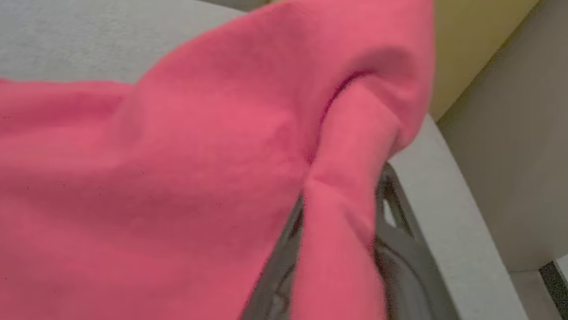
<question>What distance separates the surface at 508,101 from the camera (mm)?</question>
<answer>557 millimeters.</answer>
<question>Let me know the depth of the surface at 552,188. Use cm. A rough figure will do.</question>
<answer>50 centimeters or so.</answer>
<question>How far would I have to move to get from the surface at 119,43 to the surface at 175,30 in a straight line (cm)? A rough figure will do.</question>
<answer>The distance is about 4 centimeters.</answer>
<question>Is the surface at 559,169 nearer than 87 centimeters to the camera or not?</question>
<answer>Yes</answer>
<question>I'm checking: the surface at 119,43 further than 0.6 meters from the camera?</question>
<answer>No</answer>
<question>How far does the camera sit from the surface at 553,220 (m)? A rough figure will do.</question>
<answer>The depth is 0.57 meters.</answer>
